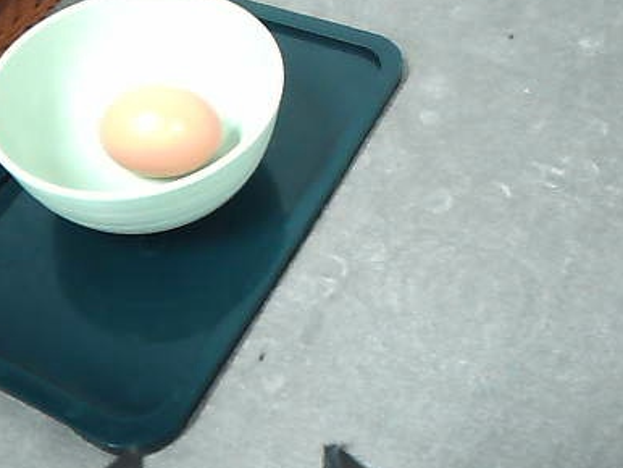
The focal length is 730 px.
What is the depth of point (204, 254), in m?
0.340
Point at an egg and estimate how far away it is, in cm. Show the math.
Pixel: (162, 131)
Edge pixels: (99, 131), (231, 131)
Size in pixels = 231 − 99 = 132 px
True size ≈ 6.4 cm
Depth = focal length × true size ÷ size in pixels = 730 × 6.4 ÷ 132 = 35.4 cm
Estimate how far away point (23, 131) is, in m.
0.334
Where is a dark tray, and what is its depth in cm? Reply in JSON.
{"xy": [136, 331], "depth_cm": 31.9}
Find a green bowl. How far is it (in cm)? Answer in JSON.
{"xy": [63, 154], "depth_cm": 35.6}
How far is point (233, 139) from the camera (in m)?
0.352
